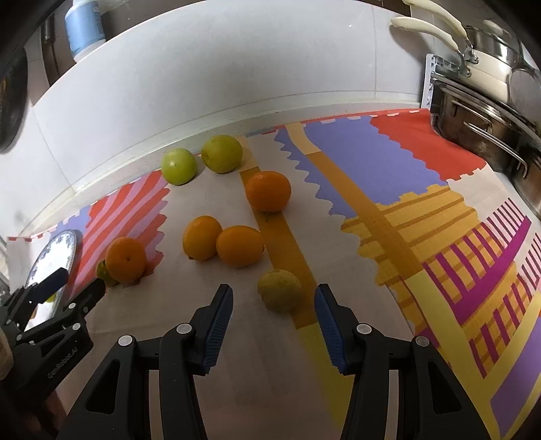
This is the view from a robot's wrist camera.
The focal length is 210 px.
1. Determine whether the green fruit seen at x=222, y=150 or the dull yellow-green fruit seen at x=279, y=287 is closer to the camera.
dull yellow-green fruit
